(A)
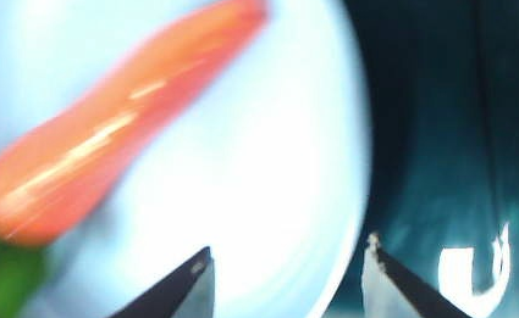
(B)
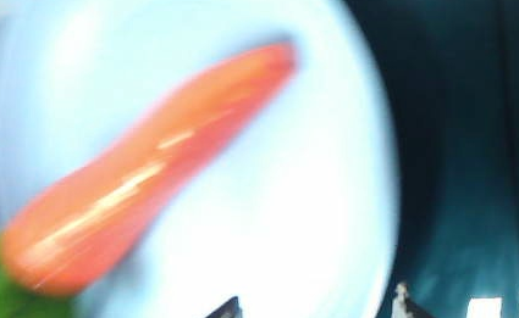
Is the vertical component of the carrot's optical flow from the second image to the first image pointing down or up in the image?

up

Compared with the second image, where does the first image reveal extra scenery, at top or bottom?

bottom

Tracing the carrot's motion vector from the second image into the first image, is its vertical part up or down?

up

